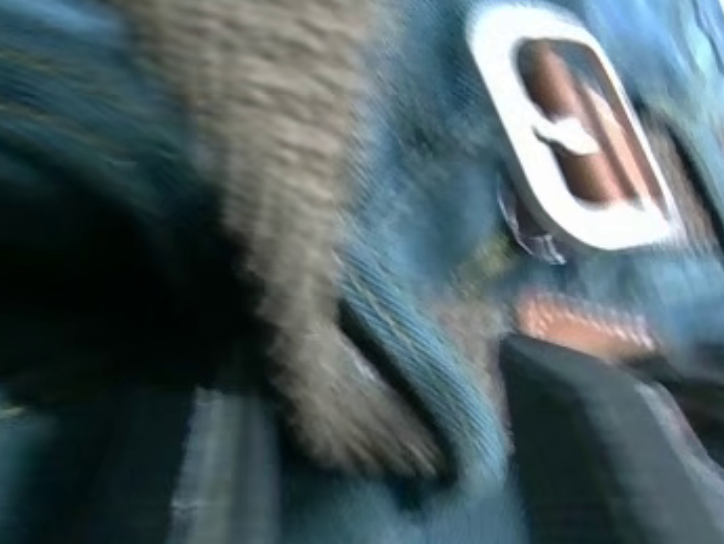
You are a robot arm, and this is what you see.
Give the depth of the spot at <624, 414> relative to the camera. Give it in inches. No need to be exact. Depth: 3 inches.
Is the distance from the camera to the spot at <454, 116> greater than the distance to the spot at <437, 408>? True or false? True
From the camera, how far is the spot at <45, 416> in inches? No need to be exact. It's about 3 inches away.
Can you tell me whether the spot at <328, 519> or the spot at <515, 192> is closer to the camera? Closer: the spot at <328, 519>
